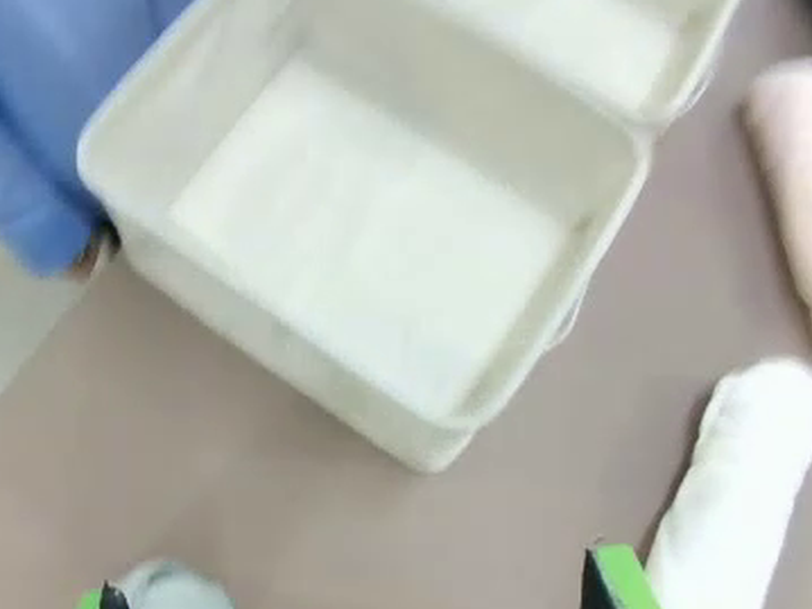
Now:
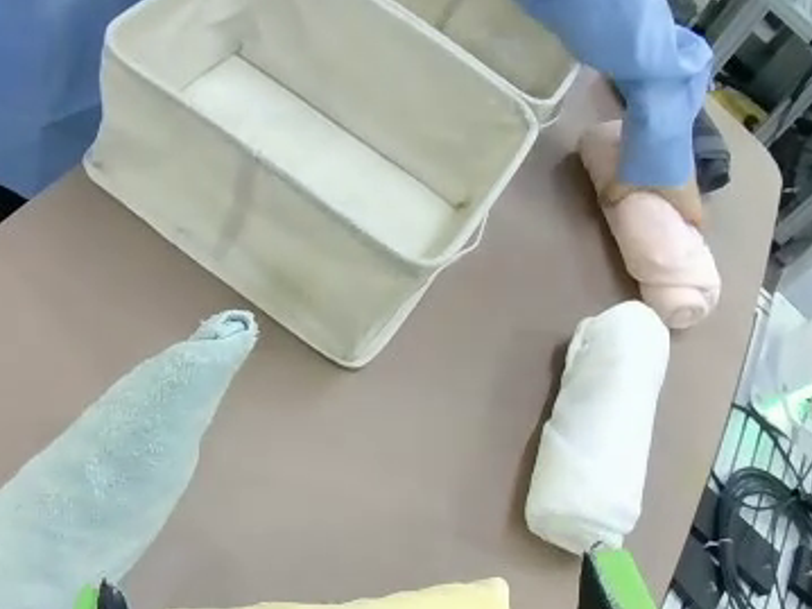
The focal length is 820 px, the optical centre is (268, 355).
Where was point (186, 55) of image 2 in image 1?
[216, 93]
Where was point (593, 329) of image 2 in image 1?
[731, 398]
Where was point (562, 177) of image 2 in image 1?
[725, 140]
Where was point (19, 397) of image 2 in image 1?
[74, 533]
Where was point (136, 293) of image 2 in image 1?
[188, 402]
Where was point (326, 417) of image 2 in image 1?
[401, 528]
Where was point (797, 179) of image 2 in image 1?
out of view
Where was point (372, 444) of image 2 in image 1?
[452, 555]
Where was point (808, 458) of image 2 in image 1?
out of view
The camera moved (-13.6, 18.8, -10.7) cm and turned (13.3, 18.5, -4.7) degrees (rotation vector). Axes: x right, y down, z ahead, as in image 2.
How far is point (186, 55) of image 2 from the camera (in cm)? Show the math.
In image 1: (216, 93)
Lens distortion: too large to triangulate
Depth: about 65.5 cm
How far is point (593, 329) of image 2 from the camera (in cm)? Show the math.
In image 1: (731, 398)
Lens distortion: too large to triangulate
Depth: about 63.9 cm
